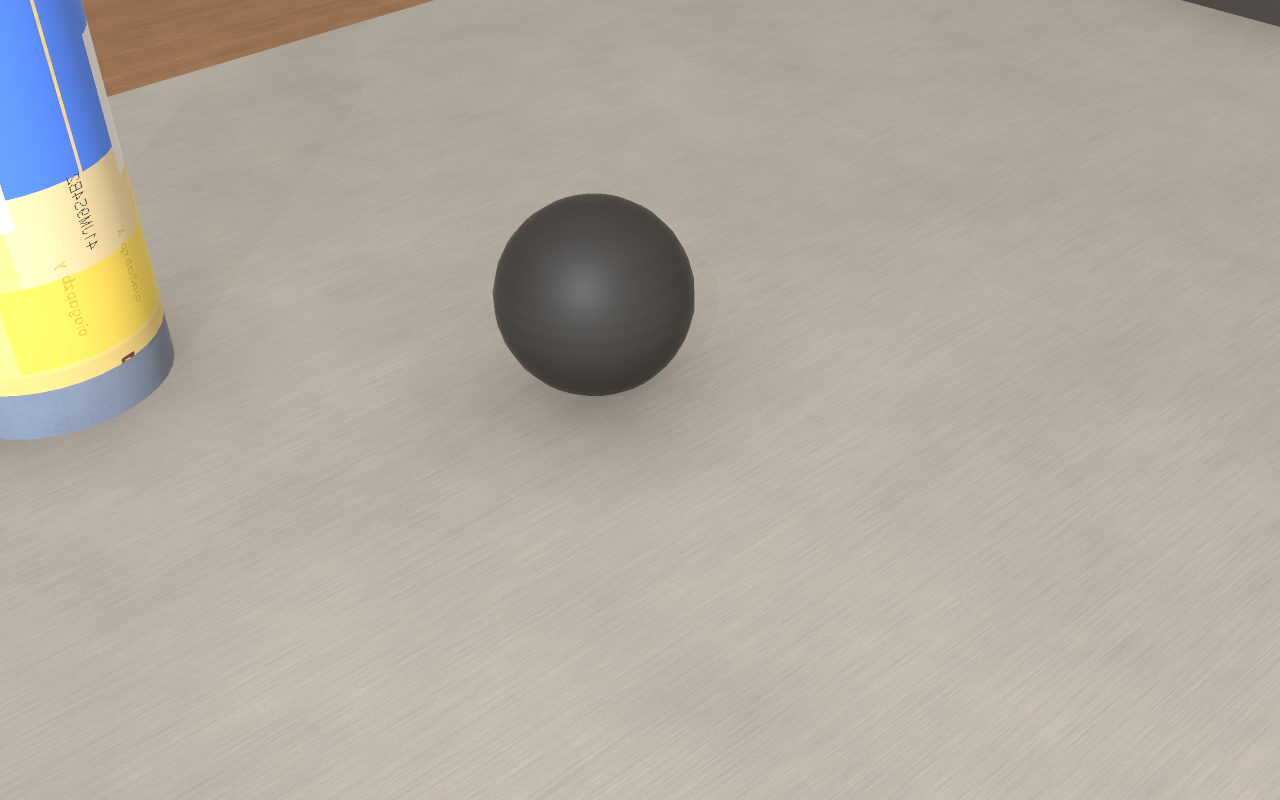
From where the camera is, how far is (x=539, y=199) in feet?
1.67

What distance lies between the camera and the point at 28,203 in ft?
1.19

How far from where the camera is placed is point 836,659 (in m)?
0.32

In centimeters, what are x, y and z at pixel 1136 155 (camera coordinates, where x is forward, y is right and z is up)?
(52.1, 18.4, 9.1)

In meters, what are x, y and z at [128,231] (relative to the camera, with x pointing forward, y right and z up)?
(0.393, -0.143, 0.047)

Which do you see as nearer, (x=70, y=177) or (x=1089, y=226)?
(x=70, y=177)

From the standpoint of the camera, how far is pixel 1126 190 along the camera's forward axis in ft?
1.64

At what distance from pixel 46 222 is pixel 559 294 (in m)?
0.14

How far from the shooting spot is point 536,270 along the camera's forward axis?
1.221 ft

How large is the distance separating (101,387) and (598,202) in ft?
0.49

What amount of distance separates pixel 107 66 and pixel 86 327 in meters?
2.25

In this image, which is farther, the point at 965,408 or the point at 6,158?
the point at 965,408

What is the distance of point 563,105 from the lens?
1.888 ft

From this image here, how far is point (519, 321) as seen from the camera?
1.237ft

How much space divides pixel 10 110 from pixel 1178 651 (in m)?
0.31

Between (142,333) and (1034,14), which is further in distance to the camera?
(1034,14)

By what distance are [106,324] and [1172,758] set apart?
0.29 metres

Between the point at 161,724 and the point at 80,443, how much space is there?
0.383 feet

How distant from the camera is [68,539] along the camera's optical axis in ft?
1.18

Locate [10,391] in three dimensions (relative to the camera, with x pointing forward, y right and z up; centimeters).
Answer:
(38.7, -17.3, 0.2)

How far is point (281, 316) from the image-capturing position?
0.45 metres

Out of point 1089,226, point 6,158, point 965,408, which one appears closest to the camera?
point 6,158

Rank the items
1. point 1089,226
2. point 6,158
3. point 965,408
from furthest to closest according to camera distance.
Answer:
point 1089,226 → point 965,408 → point 6,158
